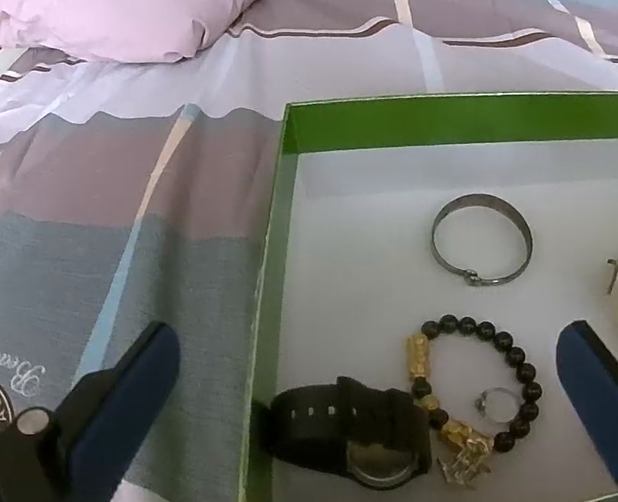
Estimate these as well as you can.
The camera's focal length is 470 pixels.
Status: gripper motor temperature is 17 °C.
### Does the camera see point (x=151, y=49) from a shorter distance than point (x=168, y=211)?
No

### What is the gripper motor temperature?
The gripper motor temperature is 17 °C.

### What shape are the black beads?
The black beads are round.

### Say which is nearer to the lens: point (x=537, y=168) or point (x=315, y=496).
Point (x=315, y=496)

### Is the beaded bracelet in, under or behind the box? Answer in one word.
In

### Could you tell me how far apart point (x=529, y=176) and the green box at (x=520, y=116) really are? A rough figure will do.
2 in

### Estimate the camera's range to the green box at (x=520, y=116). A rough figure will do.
9 in

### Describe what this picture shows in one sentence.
A gripper is held over an open box of accessories, including a watch and bracelets, resting on patterned bedding.

